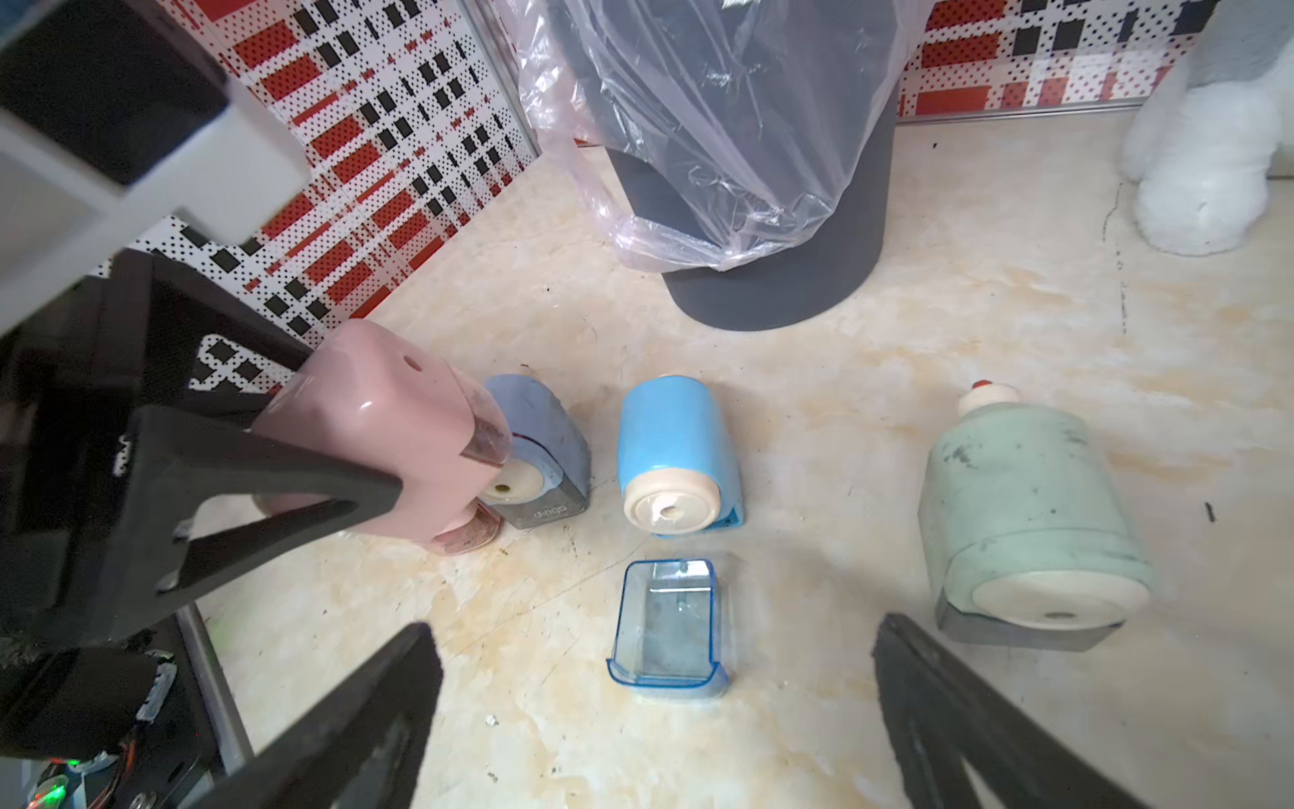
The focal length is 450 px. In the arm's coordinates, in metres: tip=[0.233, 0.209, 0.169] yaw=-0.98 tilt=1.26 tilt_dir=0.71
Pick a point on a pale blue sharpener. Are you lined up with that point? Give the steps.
Pale blue sharpener: pixel (680, 481)
Spot straight below the gripper: (768, 773)
Error right in the image: about -0.015 m
Error up in the image: about 0.097 m
Image right, in the arm's axes = (cos(yaw), sin(yaw)) = (cos(-0.98), sin(-0.98)) = (0.557, -0.830)
Image up, in the arm's axes = (-sin(yaw), cos(yaw)) = (0.830, 0.557)
Move = error right * image right + error up * image up = -0.015 * (0.557, -0.830) + 0.097 * (0.830, 0.557) = (0.072, 0.066) m
Target = tip + move = (0.233, 0.209) + (0.072, 0.066) = (0.305, 0.275) m
Length of the move = sqrt(0.072^2 + 0.066^2) = 0.098 m
Lined up (within 0.02 m)? 0.098 >= 0.02, so no
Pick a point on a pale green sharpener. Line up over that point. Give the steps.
Pale green sharpener: pixel (1040, 571)
Spot straight below the gripper: (768, 773)
Error right in the image: about 0.105 m
Error up in the image: about 0.037 m
Image right, in the arm's axes = (cos(yaw), sin(yaw)) = (cos(-0.98), sin(-0.98)) = (0.557, -0.830)
Image up, in the arm's axes = (-sin(yaw), cos(yaw)) = (0.830, 0.557)
Move = error right * image right + error up * image up = 0.105 * (0.557, -0.830) + 0.037 * (0.830, 0.557) = (0.089, -0.067) m
Target = tip + move = (0.233, 0.209) + (0.089, -0.067) = (0.322, 0.142) m
Length of the move = sqrt(0.089^2 + (-0.067)^2) = 0.111 m
Lined up to begin with (within 0.02 m)? 0.111 >= 0.02, so no
